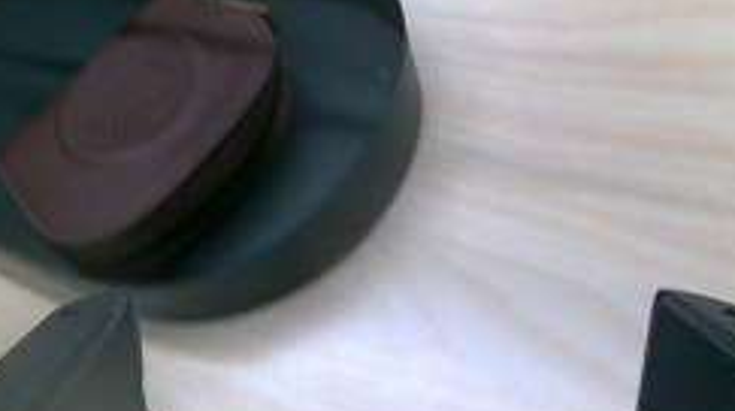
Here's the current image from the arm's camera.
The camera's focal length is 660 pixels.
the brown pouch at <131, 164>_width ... 10 cm
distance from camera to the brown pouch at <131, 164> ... 22 cm
